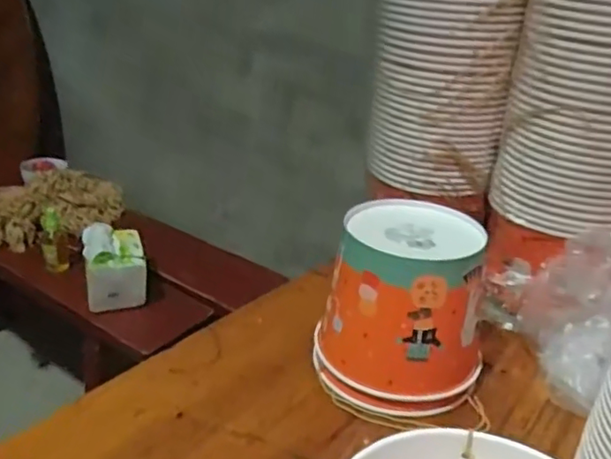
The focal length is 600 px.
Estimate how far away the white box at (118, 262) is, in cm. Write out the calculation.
Opposite edges: (103, 223), (103, 312)
True span ≈ 15.7 cm
Span in pixels = 312 − 223 = 89 px
Distance from the camera = focal length × true span / span in pixels = 600 × 15.7 / 89 = 105.8 cm
